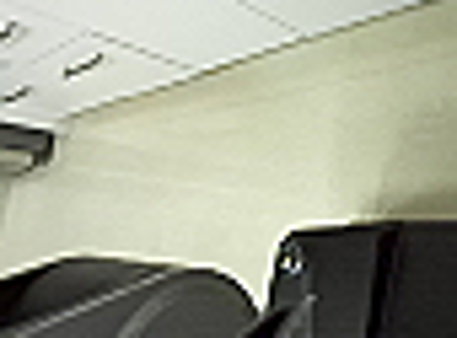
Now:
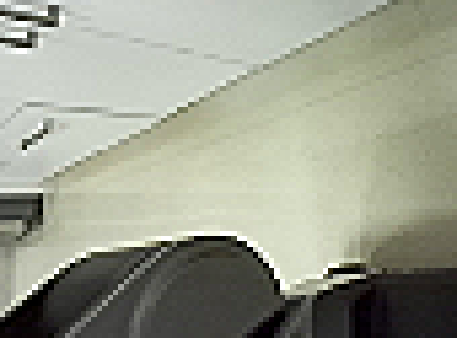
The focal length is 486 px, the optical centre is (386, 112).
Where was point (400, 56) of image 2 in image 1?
[440, 46]
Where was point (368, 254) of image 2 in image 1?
[382, 214]
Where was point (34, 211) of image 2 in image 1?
[44, 148]
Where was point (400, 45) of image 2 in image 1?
[441, 37]
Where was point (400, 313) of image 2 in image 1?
[418, 248]
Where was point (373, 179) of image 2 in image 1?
[396, 150]
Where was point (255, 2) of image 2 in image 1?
out of view
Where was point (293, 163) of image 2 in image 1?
[320, 129]
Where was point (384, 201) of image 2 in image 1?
[403, 170]
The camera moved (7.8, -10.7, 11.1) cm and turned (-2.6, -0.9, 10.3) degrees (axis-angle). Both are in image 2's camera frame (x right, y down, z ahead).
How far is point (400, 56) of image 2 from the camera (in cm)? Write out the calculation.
Same point in image 1: (440, 46)
Lens distortion: small
With the camera's turn undone = (440, 46) rotated by (2.6, 0.9, -10.3) degrees = (433, 14)
Disparity in y = 14 − 56 = -42 px
Pixels from centre = 14 − 112 = -98 px
Depth = (focal length × move down − pixels from centre × move ahead) / disparity = (486 × (-10.7) − (-98) × 11.1) / (-42) = (-5200.2 − (-1087.8)) / (-42) = -4112.4 / (-42) = 97.9 cm
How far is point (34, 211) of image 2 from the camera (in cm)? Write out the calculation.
Same point in image 1: (44, 148)
Lens distortion: small
With the camera's turn undone = (44, 148) rotated by (2.6, 0.9, -10.3) degrees = (67, 185)
Disparity in x = 67 − 34 = 33 px
Pixels from centre = 67 − 386 = -319 px
Depth = (focal length × move right − pixels from centre × move ahead) / disparity = (486 × 7.8 − (-319) × 11.1) / 33 = (3790.8 − (-3540.9)) / 33 = 7331.7 / 33 = 222.2 cm
